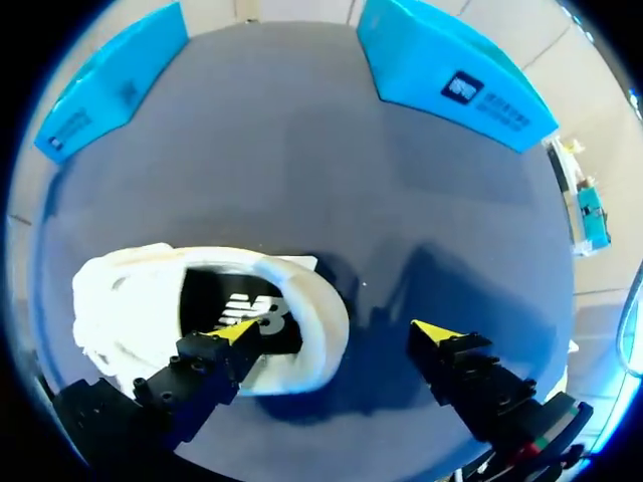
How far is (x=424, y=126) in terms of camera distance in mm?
249

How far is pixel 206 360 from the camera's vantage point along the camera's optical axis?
0.199 ft

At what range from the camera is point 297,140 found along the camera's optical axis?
0.683 ft

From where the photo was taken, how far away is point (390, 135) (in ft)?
0.762

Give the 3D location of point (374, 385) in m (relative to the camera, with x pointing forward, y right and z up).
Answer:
(0.182, 0.040, -0.142)

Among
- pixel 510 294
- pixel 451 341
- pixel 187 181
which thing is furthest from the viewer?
pixel 510 294

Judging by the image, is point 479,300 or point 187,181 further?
point 479,300

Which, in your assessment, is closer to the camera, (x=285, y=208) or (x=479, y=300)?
(x=285, y=208)

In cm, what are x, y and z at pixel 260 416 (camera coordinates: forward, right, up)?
(15.6, -7.7, -17.4)

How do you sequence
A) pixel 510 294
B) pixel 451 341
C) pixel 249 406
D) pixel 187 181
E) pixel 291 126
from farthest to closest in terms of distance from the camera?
1. pixel 510 294
2. pixel 291 126
3. pixel 187 181
4. pixel 249 406
5. pixel 451 341

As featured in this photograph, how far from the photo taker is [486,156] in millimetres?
270

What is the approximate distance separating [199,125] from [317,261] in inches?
8.87

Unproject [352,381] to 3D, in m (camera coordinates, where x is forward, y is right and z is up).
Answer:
(0.179, 0.017, -0.133)

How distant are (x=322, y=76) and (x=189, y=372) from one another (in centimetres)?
34.5

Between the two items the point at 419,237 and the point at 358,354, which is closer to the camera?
the point at 358,354

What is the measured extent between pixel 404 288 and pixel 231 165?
0.220m

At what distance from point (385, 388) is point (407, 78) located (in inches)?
14.50

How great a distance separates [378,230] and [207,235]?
0.168 meters

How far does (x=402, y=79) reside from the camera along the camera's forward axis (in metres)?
0.199

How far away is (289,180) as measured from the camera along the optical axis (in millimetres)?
199

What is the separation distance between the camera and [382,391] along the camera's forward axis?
18.2 cm

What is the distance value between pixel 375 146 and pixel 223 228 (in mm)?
188

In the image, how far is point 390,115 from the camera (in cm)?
23.9
